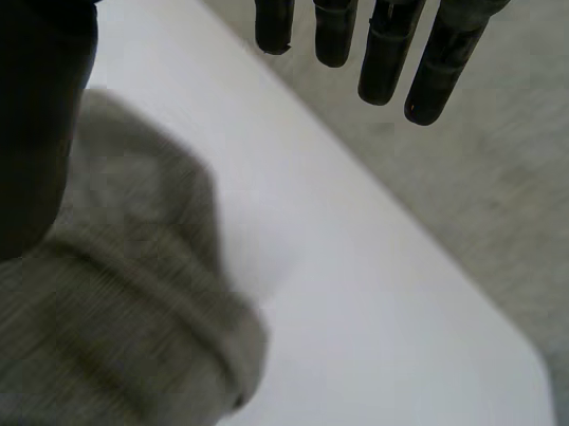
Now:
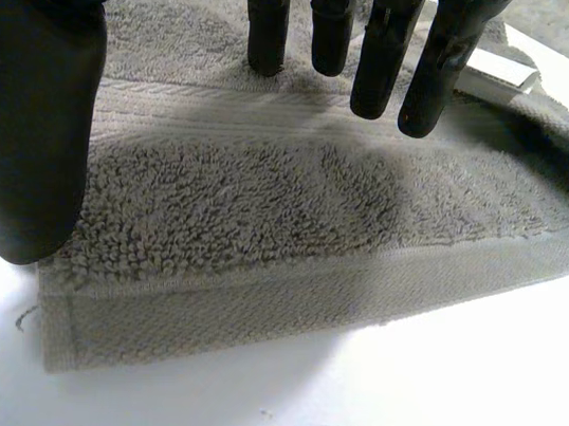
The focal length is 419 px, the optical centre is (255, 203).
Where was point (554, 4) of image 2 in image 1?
[368, 132]
